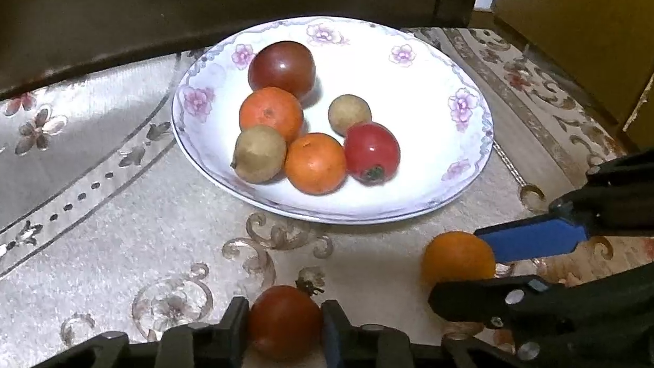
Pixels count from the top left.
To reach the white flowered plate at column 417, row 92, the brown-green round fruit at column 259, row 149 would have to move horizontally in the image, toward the right.
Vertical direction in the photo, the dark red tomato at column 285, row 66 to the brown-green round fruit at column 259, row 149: down.
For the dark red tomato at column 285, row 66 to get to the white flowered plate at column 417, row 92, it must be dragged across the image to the right.
